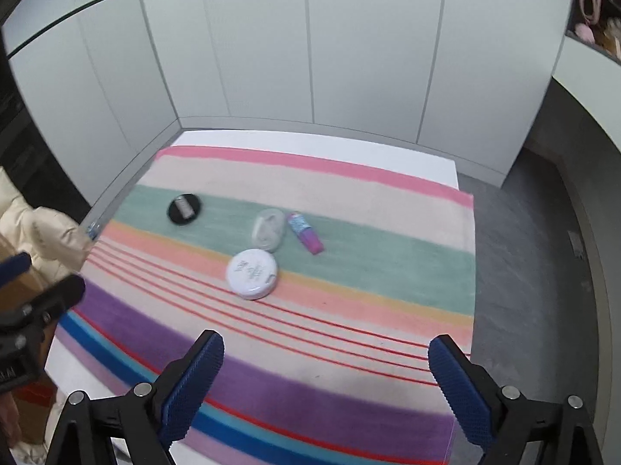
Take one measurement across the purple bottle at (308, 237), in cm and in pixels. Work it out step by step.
True size ≈ 5.8 cm
Edges: (291, 213), (319, 253)
Apparent size = √((319 - 291)² + (253 - 213)²) = 49 px
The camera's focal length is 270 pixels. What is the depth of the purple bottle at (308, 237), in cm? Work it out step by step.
Depth = focal length × true size / apparent size = 270 × 5.8 / 49 = 32.0 cm
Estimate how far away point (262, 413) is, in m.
0.215
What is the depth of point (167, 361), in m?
0.239
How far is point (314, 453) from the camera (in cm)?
19.5
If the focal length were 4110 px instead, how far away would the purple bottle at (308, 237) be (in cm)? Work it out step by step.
Depth = focal length × true size / apparent size = 4110 × 5.8 / 49 = 486.5 cm
